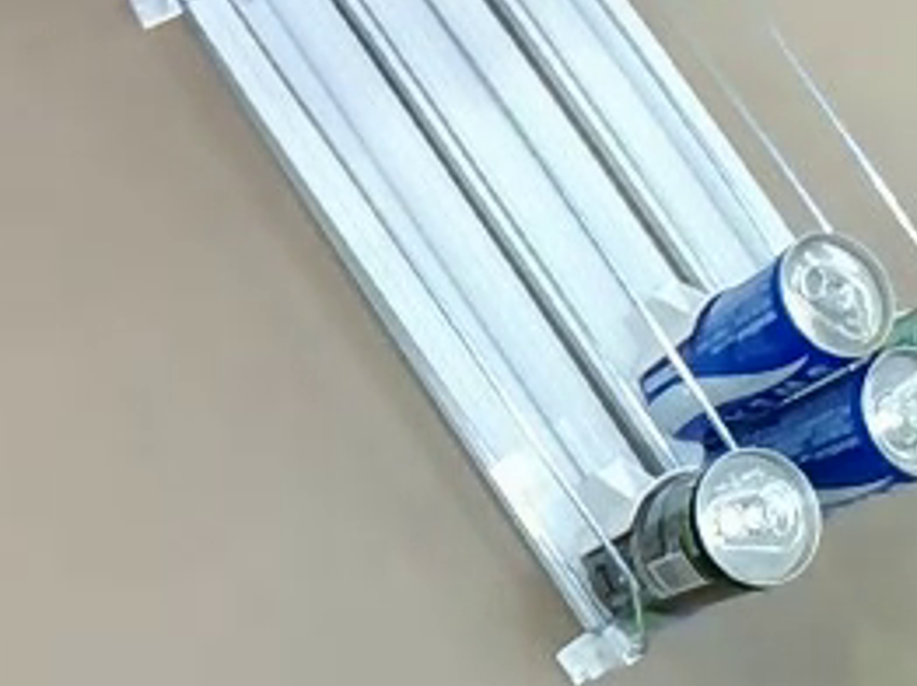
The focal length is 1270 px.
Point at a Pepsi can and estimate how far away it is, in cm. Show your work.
Location: (813, 313)
Edge pixels: (732, 288), (800, 390)
Span in the image = √((800 − 732)² + (390 − 288)²) = 123 px
True span ≈ 4.9 cm
Depth = focal length × true span ÷ span in the image = 1270 × 4.9 ÷ 123 = 50.6 cm
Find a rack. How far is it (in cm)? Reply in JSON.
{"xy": [526, 187], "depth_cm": 59.5}
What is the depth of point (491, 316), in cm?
57.2
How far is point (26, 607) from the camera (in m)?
0.479
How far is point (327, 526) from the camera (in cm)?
53.1
